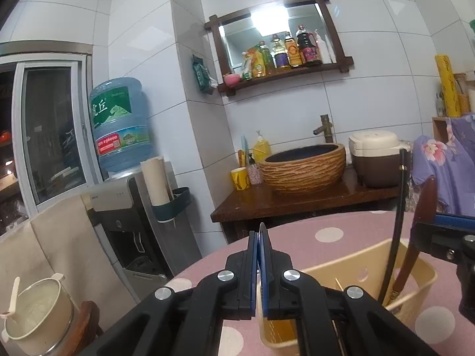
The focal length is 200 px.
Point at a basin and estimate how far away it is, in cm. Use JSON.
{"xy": [304, 169], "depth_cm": 70.3}
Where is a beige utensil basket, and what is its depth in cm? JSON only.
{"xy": [362, 268], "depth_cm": 16.5}
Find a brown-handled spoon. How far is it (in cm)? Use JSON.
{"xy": [426, 205], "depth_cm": 9.1}
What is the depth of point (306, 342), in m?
0.046
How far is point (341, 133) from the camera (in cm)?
103.0
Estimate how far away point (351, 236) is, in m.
0.430
